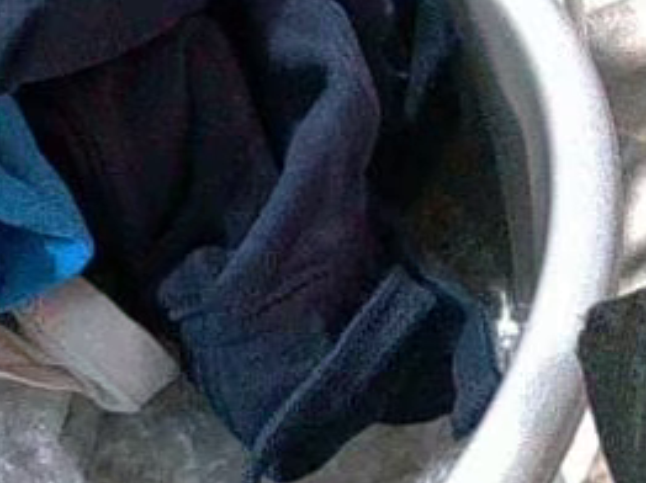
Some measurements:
Which one's nearer, point 8,200 or point 620,410?
1) point 620,410 2) point 8,200
1
How much further away from here is point 474,45 than point 272,395?
1) 17 mm 2) 64 mm 3) 33 mm 4) 9 mm
2
How distant is point 8,200 from point 570,70?
1) 67 mm 2) 17 mm 3) 132 mm 4) 34 mm
3
What's the z-distance of point 403,422 from the camera?
1) 411 mm 2) 731 mm 3) 231 mm
3
